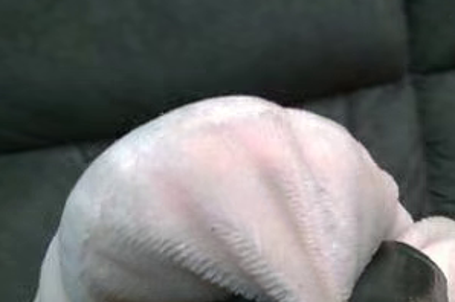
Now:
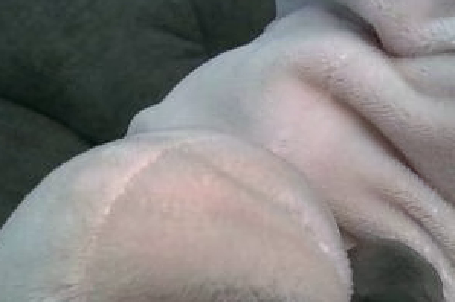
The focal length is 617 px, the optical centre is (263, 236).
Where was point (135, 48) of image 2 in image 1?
out of view
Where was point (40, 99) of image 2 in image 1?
out of view
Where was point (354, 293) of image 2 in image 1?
on the gripper
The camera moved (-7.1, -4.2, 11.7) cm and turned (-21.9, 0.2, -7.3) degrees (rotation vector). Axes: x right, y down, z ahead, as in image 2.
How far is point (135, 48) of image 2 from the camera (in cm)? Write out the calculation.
Same point in image 1: out of view, so can't triangulate
Depth ~ 49.9 cm
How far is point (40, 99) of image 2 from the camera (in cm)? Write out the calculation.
Same point in image 1: out of view, so can't triangulate
Depth ~ 49.8 cm
